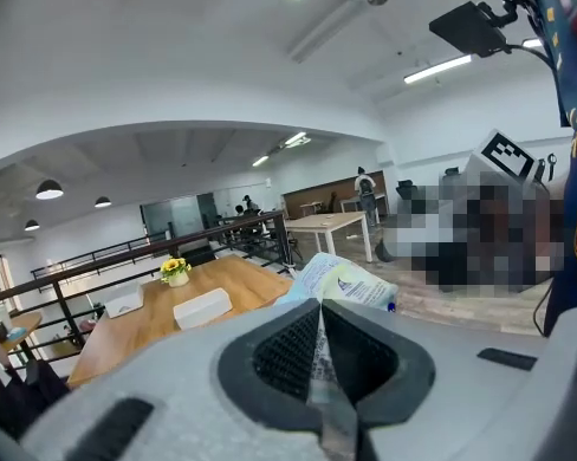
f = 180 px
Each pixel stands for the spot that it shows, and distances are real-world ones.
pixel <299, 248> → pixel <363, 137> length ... 2.7 m
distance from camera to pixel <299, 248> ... 3.8 m
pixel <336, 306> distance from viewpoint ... 0.1 m
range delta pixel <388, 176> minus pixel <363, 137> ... 0.8 m
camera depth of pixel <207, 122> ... 1.7 m
